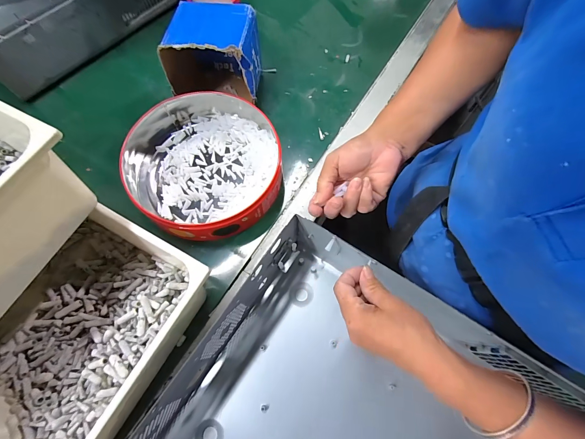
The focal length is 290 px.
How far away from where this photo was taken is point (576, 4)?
15.2 cm

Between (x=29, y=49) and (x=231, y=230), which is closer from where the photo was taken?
(x=231, y=230)

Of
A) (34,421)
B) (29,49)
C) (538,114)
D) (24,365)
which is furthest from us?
(29,49)

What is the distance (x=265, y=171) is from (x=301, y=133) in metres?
0.11

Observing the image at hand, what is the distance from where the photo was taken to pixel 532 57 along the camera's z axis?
0.569 feet

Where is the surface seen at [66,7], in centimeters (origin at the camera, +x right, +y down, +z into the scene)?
(-38.9, -36.4, 49.5)

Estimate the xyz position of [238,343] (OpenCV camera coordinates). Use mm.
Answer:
(-72, 166, 386)

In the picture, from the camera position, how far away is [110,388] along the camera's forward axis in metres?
0.33

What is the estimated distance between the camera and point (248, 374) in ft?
1.21

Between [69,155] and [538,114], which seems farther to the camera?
[69,155]

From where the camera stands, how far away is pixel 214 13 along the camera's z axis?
45.6cm

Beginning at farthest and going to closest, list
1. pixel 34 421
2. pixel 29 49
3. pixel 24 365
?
pixel 29 49, pixel 24 365, pixel 34 421

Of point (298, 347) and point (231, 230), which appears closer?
point (298, 347)

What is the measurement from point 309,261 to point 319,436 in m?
0.21

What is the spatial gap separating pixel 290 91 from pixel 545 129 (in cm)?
47.1

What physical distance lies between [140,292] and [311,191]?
0.28 m

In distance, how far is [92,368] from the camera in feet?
1.10

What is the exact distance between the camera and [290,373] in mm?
373

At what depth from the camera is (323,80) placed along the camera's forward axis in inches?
22.58

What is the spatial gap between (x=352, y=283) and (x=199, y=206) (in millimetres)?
292

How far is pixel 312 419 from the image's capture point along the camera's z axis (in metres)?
0.36

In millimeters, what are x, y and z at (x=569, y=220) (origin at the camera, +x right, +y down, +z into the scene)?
(154, 1, 160)

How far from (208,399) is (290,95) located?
20.41 inches
